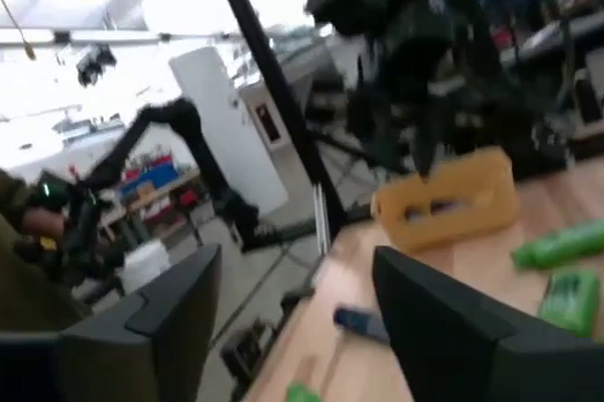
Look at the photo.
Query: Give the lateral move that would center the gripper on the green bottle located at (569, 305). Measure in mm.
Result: 252 millimeters to the right
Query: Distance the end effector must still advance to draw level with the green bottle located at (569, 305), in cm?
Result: 17.2 centimeters
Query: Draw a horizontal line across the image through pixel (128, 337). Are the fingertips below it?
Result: no
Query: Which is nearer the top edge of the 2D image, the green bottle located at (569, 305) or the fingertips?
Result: the fingertips
